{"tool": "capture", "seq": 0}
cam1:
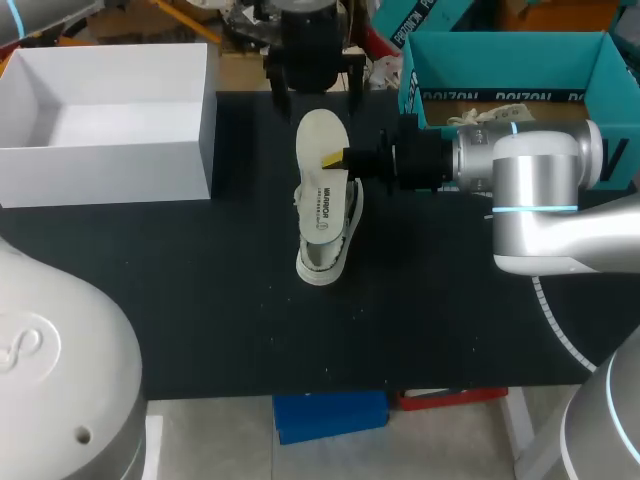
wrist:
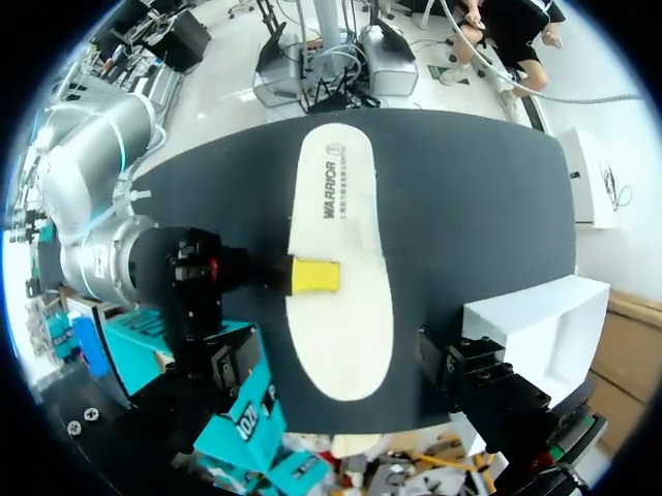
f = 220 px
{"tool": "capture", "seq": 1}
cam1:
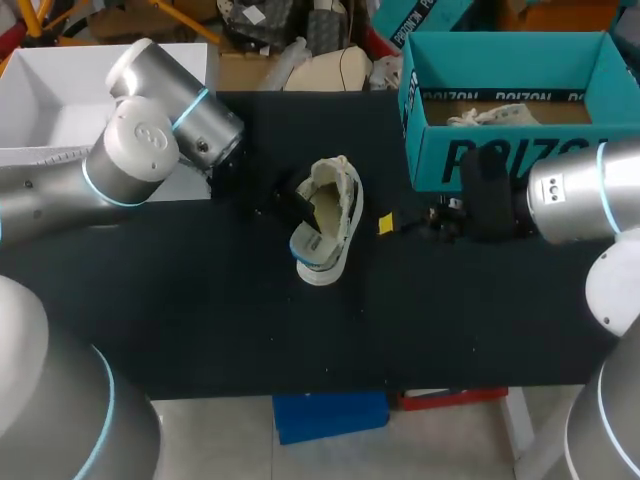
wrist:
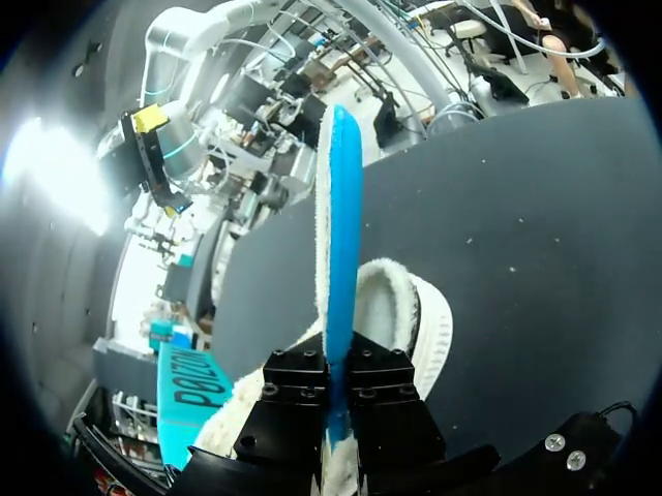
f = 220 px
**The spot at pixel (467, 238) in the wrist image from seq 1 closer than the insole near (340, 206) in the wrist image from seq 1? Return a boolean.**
false

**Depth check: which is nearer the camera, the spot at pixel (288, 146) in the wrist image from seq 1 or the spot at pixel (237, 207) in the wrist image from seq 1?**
It looks like the spot at pixel (288, 146) in the wrist image from seq 1 is nearer.

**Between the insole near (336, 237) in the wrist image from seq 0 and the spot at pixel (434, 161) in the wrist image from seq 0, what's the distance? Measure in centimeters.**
~27.2 cm

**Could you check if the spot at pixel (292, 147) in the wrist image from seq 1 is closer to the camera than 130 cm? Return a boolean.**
false

